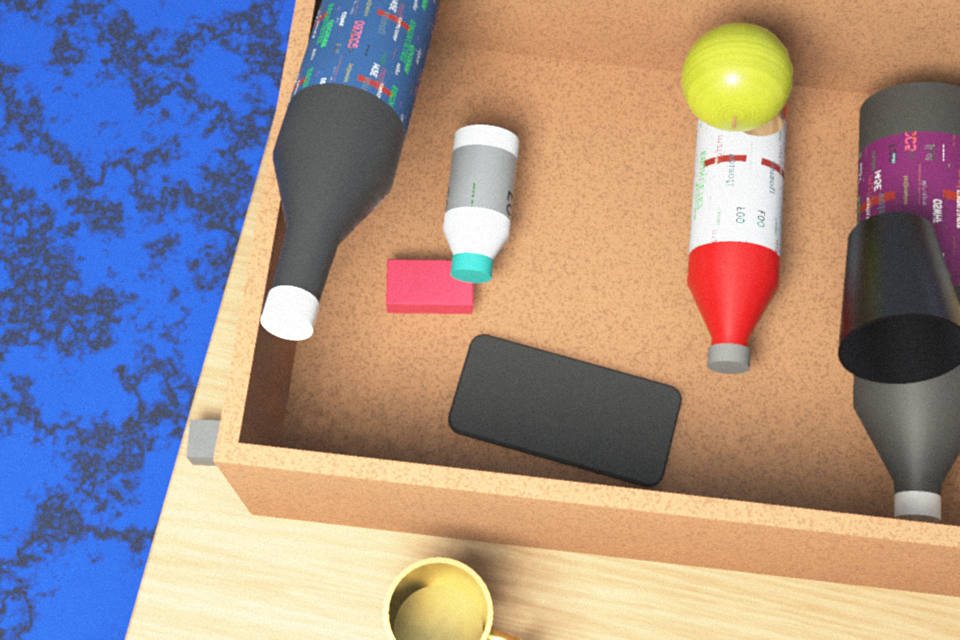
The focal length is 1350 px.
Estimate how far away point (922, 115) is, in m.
0.967
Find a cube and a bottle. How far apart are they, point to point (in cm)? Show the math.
Cube: pixel (202, 442), depth ~ 93.9 cm
Bottle: pixel (479, 199), depth ~ 96.0 cm
Gap across the image ~ 25.8 cm
Depth gap = 96.0 - 93.9 = 2.1 cm
Distance = sqrt(gap across the image**2 + depth gap**2) = sqrt(25.8**2 + 2.1**2) = 25.9 cm
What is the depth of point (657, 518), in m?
0.803
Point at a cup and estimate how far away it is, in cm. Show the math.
Pixel: (892, 287)
Opposite edges: (899, 212), (899, 383)
Span in pixels = 383 - 212 = 171 px
Real span ~ 11.3 cm
Distance from the camera = focal length * real span / span in pixels = 1350 * 11.3 / 171 = 89.2 cm
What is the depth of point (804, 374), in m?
0.992
